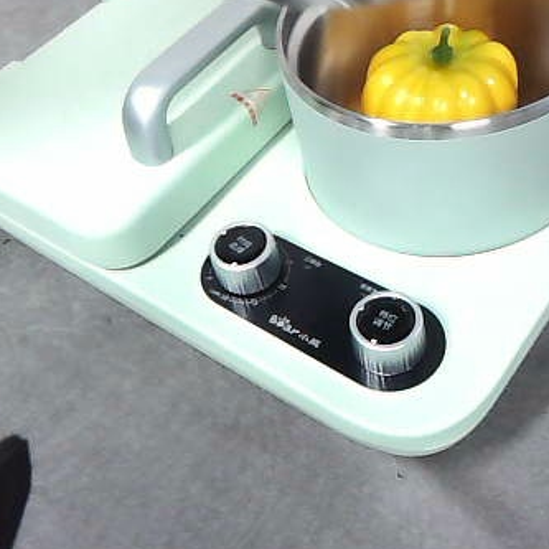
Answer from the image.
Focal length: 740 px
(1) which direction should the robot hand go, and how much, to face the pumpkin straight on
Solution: 7.0 centimeters to the right, 3.3 centimeters up
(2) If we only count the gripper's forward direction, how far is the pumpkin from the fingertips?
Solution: 28.3 centimeters
